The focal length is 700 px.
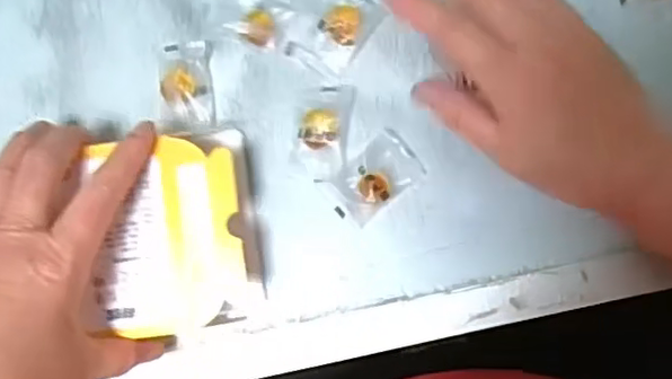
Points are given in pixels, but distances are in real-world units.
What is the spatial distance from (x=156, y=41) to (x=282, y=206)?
0.130 meters

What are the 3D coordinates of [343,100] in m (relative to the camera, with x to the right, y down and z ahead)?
(0.004, -0.051, 0.403)

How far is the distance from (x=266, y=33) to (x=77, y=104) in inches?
4.96

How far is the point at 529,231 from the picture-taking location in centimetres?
38.9

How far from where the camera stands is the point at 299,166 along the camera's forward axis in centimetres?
40.4

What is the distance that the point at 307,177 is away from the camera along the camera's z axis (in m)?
0.401

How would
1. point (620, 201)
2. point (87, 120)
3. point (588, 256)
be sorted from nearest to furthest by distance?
point (620, 201) < point (588, 256) < point (87, 120)

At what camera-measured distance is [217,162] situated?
1.213ft

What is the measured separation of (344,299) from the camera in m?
0.399

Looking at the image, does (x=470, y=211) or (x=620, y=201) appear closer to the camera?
(x=620, y=201)

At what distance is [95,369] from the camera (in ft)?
1.121

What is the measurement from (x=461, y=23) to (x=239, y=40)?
135 millimetres

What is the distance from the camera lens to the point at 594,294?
381 millimetres

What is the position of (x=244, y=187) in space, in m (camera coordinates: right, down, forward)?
(-0.054, -0.001, 0.407)

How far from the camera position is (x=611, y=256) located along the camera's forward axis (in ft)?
1.245

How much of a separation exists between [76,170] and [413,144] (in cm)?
18.6

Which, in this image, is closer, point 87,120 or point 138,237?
point 138,237

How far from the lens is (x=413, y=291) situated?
1.301 feet

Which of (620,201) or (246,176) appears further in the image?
(246,176)

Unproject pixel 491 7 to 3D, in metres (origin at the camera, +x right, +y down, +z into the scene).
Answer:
(0.078, -0.092, 0.351)

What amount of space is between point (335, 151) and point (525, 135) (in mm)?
108

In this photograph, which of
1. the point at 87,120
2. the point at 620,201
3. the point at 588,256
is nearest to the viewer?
the point at 620,201

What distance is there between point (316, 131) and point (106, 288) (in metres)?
0.142
